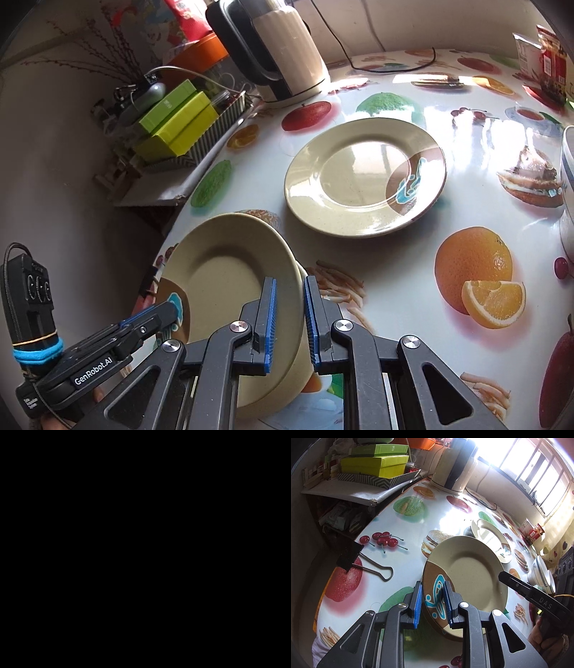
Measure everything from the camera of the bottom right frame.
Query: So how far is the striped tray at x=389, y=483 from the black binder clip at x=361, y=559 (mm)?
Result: It's about 245 millimetres.
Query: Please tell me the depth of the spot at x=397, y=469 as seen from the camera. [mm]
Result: The spot at x=397, y=469 sits about 279 millimetres away.
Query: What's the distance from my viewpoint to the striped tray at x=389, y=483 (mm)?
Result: Maybe 249 millimetres.
